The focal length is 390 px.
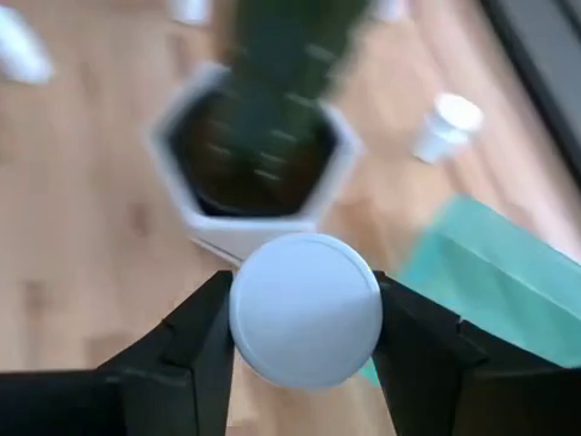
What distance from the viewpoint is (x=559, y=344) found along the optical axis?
39.3cm

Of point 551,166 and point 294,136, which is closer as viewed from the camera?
point 294,136

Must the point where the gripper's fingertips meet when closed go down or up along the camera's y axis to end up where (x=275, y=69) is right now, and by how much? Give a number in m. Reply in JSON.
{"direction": "up", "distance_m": 0.081}

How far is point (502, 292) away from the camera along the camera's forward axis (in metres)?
0.404

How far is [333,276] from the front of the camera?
89mm

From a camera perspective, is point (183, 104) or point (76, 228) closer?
point (183, 104)

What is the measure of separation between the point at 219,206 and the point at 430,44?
0.392m

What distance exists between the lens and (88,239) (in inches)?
14.48

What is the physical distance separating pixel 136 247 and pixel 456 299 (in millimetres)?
319

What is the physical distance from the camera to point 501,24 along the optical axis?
20.24 inches

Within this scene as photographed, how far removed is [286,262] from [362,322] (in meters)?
0.021

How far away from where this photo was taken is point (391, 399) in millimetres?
86

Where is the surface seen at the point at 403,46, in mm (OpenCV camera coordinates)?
(140, -214, 496)

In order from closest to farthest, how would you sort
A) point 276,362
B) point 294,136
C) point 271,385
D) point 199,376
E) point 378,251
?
point 199,376 → point 276,362 → point 294,136 → point 271,385 → point 378,251

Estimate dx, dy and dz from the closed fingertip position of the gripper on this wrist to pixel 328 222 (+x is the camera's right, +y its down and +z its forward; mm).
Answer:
(34, -14, 295)

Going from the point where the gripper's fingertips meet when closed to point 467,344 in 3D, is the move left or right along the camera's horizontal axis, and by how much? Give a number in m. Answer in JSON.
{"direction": "right", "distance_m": 0.025}

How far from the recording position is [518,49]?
50.0 cm

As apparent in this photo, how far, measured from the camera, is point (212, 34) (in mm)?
467

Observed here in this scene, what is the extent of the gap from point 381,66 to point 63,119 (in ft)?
1.215

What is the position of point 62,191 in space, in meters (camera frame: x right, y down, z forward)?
(-0.230, -0.026, 0.380)

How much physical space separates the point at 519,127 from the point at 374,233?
22.9 cm

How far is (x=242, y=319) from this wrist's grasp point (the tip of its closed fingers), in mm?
28

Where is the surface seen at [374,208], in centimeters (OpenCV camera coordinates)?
(8.7, -0.9, 41.6)

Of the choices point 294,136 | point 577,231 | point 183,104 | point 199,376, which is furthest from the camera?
point 577,231

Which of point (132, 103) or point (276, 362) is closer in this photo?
point (276, 362)

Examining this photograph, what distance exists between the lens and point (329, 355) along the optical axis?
8.5cm

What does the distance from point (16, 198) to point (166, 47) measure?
23.5cm
